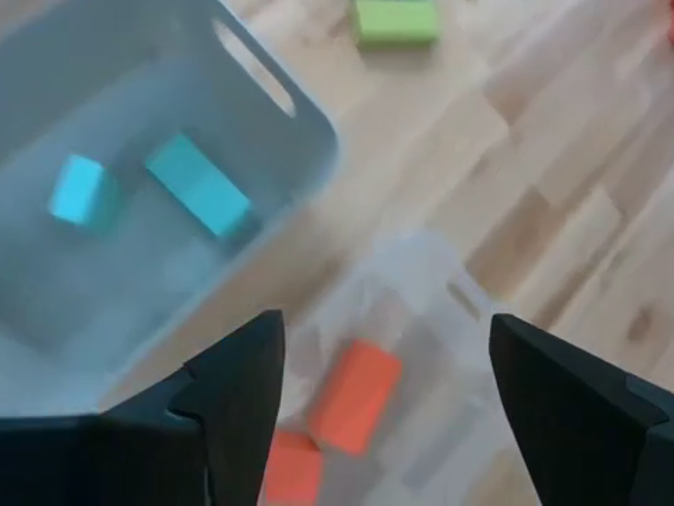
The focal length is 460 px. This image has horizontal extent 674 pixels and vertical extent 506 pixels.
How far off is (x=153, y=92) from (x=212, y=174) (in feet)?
0.216

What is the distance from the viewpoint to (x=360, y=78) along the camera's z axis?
324 mm

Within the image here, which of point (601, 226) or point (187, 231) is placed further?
point (601, 226)

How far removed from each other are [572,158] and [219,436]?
1.239ft

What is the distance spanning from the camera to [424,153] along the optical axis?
0.331 m

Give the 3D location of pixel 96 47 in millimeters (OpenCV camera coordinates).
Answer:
(-126, -108, 244)

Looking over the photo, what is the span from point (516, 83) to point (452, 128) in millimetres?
72

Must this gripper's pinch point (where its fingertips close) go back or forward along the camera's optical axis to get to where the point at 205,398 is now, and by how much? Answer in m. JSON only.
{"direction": "back", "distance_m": 0.042}

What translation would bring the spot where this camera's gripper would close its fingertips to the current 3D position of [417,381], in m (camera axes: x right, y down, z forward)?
(0.041, 0.069, 0.204)

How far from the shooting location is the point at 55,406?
0.213 meters

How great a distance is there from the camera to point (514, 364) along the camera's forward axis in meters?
0.090

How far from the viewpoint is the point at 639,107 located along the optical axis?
0.386 m

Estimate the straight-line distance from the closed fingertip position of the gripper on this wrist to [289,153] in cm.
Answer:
19.0

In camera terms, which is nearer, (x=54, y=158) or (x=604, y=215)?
(x=54, y=158)

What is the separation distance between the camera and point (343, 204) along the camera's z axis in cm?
31.2

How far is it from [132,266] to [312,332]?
116mm

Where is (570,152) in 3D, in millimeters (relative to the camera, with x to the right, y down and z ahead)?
(192, -82, 363)

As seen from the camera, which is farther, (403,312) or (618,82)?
(618,82)

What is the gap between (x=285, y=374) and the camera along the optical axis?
0.292 metres

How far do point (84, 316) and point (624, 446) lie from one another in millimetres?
275

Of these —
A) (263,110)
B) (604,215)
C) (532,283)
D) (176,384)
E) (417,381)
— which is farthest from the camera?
(604,215)

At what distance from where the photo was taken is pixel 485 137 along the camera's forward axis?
1.129ft

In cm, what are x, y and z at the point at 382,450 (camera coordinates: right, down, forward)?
(3.1, 13.3, 30.3)

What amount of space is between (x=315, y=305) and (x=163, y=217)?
0.357ft

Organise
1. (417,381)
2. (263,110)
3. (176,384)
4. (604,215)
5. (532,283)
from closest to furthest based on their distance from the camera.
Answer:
1. (176,384)
2. (263,110)
3. (417,381)
4. (532,283)
5. (604,215)

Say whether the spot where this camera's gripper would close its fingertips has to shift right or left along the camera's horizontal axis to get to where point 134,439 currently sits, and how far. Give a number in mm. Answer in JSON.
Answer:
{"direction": "left", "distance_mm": 36}

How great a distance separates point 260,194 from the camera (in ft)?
0.966
